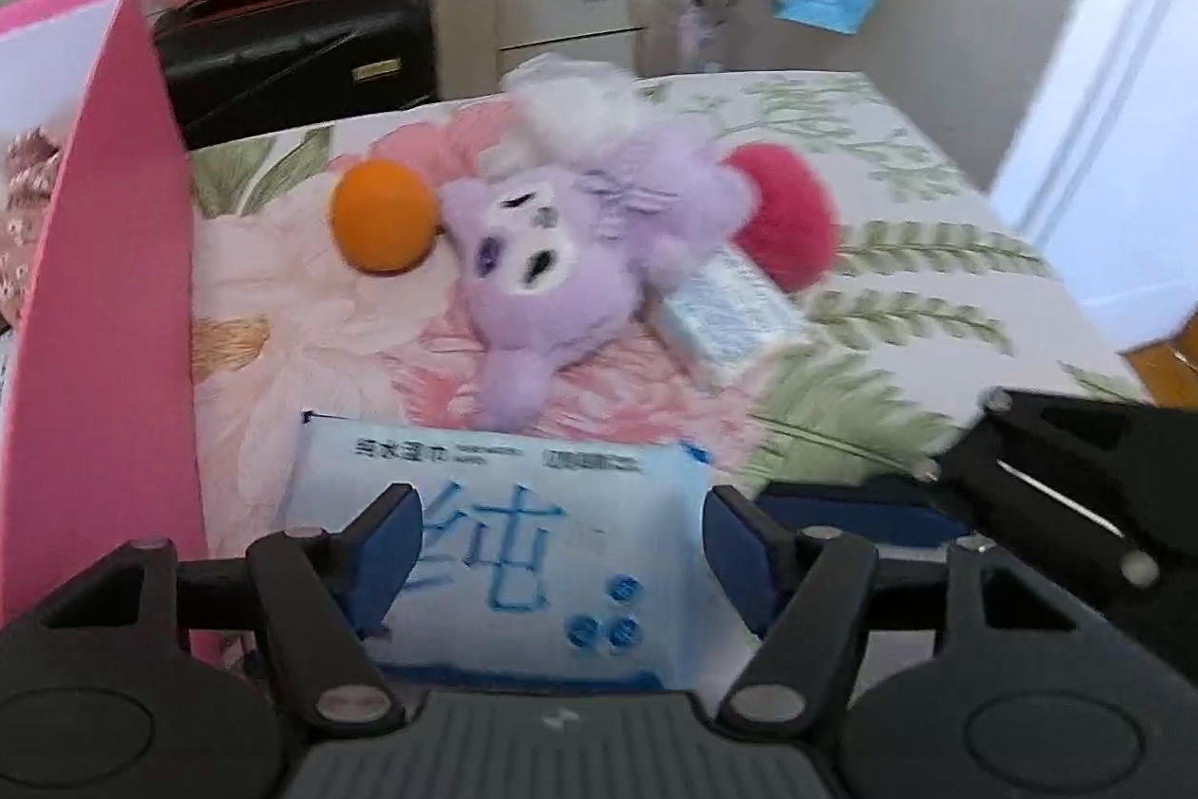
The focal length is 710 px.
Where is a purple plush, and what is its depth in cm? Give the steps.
Pixel: (549, 290)
Edge pixels: (468, 308), (637, 281)
Size in pixels = sqrt((637 - 468)^2 + (308 - 281)^2) = 171 px
True size: about 5.6 cm
Depth = focal length * true size / size in pixels = 710 * 5.6 / 171 = 23.3 cm
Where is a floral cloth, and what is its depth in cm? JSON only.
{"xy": [934, 307], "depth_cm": 27.3}
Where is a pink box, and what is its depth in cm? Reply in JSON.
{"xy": [98, 435], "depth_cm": 13.2}
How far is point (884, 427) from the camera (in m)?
0.233
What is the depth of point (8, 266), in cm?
19.7
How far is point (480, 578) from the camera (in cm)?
17.0
